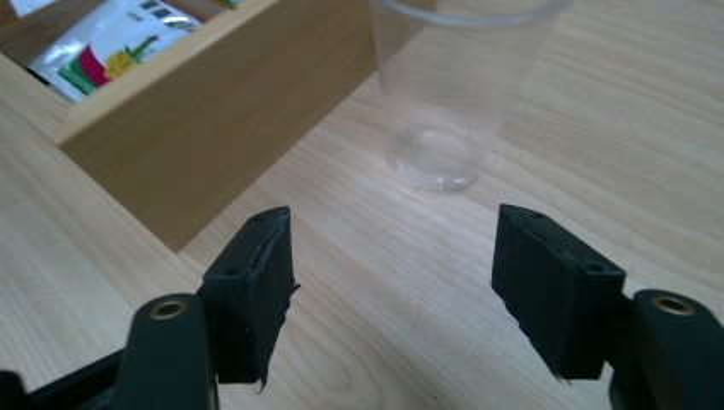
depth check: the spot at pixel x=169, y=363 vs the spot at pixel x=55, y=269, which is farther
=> the spot at pixel x=55, y=269
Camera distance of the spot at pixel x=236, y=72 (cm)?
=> about 14.8 centimeters
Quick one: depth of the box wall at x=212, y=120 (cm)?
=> about 15.0 centimeters
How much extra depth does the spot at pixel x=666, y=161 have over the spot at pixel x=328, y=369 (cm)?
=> about 4.3 centimeters
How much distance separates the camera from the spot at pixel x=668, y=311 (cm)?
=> about 6.2 centimeters
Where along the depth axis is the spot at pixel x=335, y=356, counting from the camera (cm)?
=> about 14.3 centimeters
